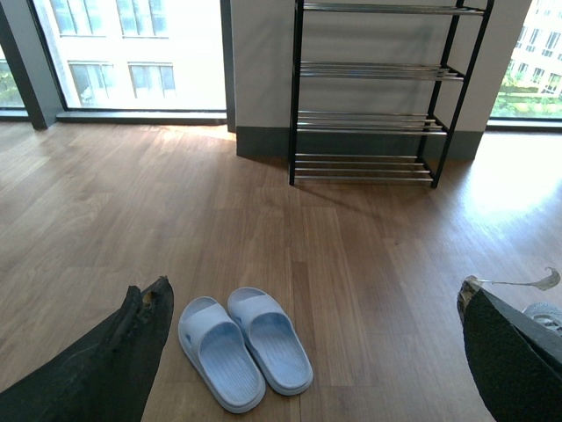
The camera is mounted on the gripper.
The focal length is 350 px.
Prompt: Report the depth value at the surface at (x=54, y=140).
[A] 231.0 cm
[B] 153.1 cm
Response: B

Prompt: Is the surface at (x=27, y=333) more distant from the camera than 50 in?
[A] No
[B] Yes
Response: A

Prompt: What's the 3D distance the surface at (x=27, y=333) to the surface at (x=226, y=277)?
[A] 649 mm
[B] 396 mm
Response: B

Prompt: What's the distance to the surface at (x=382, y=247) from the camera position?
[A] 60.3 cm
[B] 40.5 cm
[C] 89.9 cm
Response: C

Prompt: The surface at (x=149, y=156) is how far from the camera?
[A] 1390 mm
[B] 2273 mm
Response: A

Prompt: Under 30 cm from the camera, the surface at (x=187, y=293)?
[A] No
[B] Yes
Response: A

